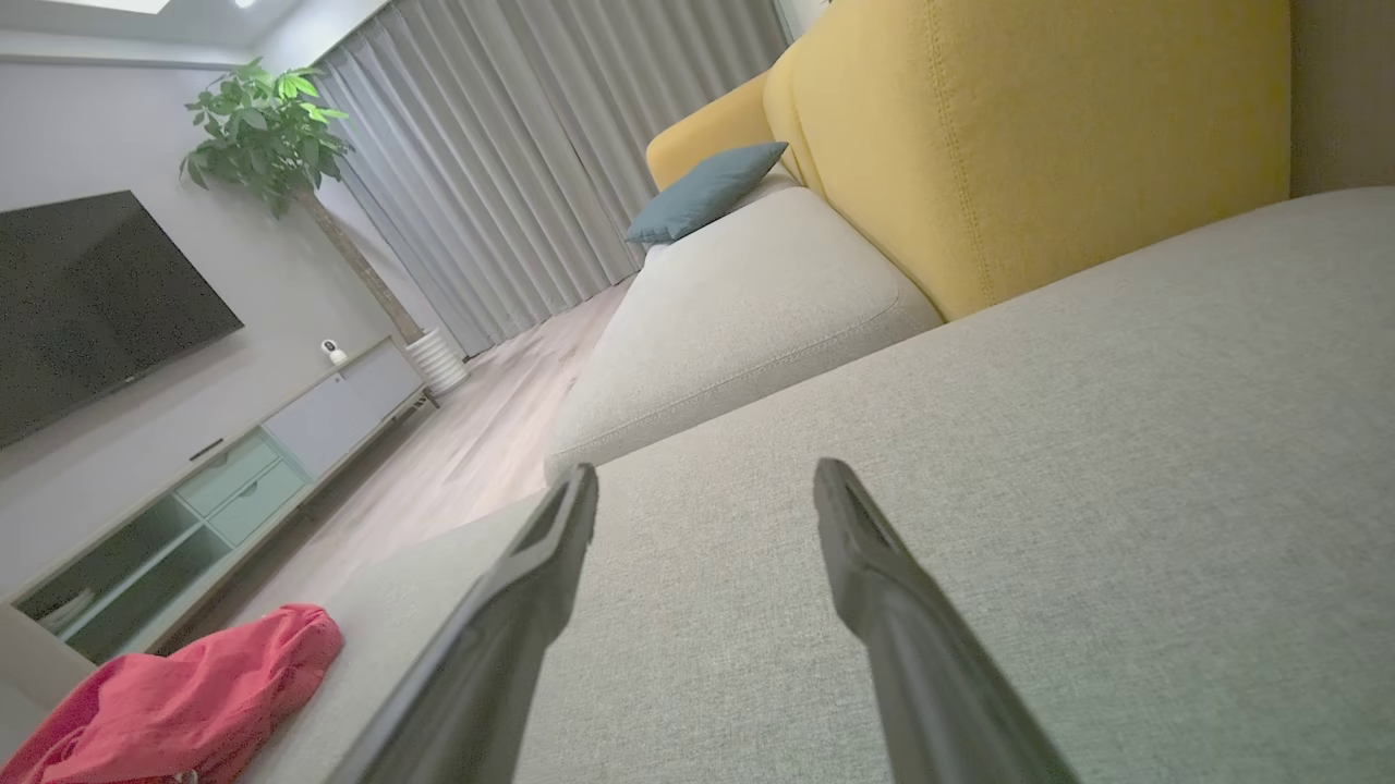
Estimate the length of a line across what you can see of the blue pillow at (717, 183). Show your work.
Real size ≈ 51.7 cm
Endpoints: (640, 242), (772, 142)
Size in the image = √((772 − 640)² + (242 − 142)²) = 166 px
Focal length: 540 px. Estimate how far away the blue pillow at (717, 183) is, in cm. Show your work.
Distance = focal length × real size / size in the image = 540 × 51.7 / 166 = 168.2 cm
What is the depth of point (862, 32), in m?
0.558
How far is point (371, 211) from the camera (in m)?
3.705
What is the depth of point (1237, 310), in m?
0.286
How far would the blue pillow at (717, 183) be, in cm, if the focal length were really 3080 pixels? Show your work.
Distance = focal length × real size / size in the image = 3080 × 51.7 / 166 = 959.3 cm
